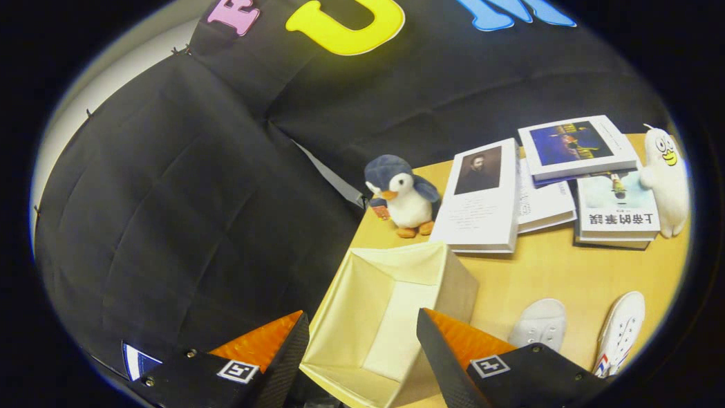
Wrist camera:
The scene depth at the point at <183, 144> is 69.6cm.
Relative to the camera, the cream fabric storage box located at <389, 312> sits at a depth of 41.3cm.
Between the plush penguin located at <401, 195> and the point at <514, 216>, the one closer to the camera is the point at <514, 216>.
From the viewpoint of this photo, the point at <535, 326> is 21.3cm away.
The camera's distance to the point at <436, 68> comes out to 46.8cm.
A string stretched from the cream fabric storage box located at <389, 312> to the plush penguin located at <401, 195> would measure 28.2cm.
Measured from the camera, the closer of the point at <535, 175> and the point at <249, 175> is the point at <535, 175>.
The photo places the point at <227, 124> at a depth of 83.7cm.
